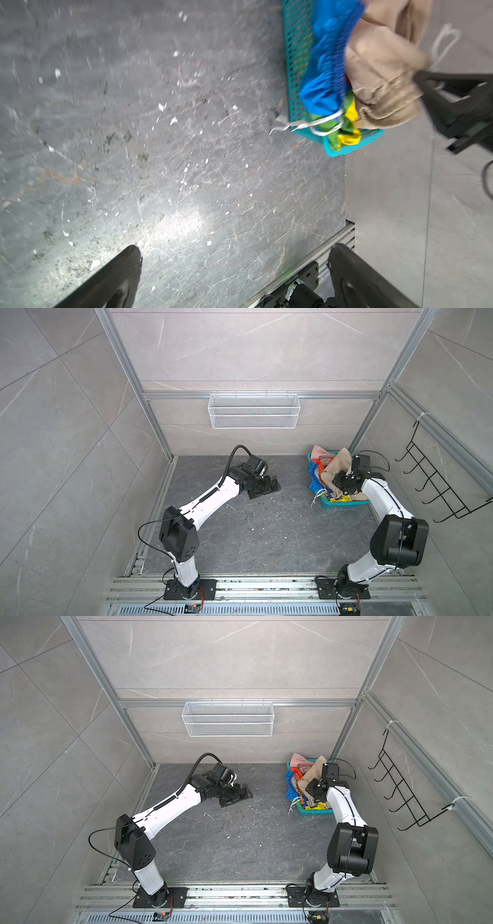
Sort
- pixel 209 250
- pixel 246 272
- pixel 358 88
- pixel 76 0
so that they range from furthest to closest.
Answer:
pixel 246 272 > pixel 209 250 > pixel 358 88 > pixel 76 0

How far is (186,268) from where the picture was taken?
1.040 ft

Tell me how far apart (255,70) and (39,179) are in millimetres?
338

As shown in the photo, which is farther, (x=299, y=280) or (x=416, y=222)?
(x=416, y=222)

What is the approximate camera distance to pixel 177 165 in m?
0.290

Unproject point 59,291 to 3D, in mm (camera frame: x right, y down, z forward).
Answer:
(-219, 149, 220)

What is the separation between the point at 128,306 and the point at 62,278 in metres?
0.227

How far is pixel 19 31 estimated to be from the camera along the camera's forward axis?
0.178 metres

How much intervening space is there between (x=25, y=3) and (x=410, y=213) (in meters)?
0.821

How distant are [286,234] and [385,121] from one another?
296 millimetres

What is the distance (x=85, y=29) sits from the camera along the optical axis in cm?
20.9

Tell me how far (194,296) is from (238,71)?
14.60 inches

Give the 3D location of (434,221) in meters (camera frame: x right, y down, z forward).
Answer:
(0.472, 0.158, 0.521)

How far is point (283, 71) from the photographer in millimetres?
408

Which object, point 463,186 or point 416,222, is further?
point 416,222

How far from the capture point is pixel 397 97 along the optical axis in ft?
0.991

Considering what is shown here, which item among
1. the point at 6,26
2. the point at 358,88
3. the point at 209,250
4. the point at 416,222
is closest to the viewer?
the point at 6,26

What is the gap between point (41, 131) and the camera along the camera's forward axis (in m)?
0.196

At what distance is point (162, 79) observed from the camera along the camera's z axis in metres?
0.265

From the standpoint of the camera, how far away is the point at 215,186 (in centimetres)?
33.6

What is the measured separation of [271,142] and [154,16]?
11.01 inches

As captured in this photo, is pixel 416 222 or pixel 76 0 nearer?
pixel 76 0

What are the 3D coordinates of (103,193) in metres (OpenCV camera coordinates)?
(-0.180, 0.046, 0.237)
